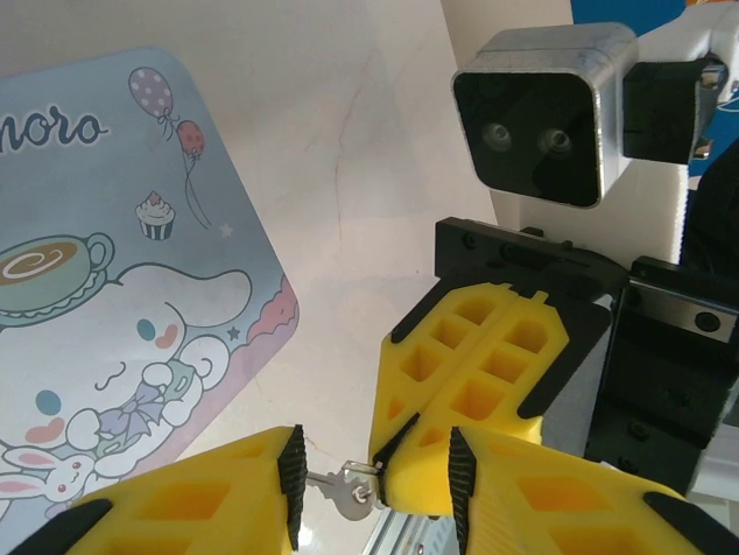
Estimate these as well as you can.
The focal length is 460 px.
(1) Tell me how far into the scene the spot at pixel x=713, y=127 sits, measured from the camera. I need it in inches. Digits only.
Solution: 19.6
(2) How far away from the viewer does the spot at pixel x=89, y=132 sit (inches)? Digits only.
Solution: 5.6
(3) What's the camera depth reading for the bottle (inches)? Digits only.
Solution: not visible
